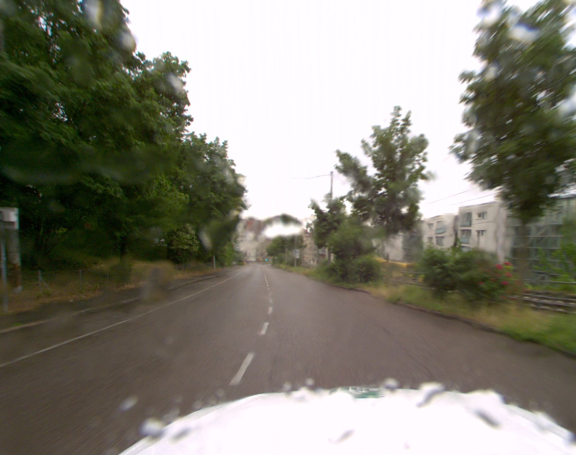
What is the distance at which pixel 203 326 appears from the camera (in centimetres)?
878

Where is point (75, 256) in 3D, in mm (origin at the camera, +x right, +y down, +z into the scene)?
(-13045, 1977, 24089)

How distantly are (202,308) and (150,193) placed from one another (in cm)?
623

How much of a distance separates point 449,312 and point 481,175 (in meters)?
3.64

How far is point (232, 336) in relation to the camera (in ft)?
24.4

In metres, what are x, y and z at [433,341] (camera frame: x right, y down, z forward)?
(2.80, 2.14, 5.79)

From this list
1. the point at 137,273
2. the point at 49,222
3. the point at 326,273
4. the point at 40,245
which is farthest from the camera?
the point at 326,273

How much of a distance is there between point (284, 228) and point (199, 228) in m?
29.5

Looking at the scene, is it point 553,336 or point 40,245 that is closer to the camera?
point 553,336

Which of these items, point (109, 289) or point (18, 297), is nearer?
point (18, 297)

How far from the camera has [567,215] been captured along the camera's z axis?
33982mm

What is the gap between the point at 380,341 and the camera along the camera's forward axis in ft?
19.6

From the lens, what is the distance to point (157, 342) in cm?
734

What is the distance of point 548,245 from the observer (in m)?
32.8

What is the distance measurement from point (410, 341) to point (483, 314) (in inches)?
99.9

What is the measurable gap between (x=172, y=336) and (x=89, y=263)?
18.5 metres

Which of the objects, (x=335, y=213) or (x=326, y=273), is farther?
(x=326, y=273)

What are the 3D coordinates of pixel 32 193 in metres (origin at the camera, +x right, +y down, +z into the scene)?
(-9.80, -1.19, 15.63)

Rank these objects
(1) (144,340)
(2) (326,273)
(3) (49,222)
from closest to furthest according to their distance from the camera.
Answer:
1. (1) (144,340)
2. (3) (49,222)
3. (2) (326,273)

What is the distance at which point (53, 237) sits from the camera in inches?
791

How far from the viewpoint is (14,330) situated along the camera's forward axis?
31.4ft

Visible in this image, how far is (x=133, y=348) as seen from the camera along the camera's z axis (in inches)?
274

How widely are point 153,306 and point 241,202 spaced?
28216 millimetres
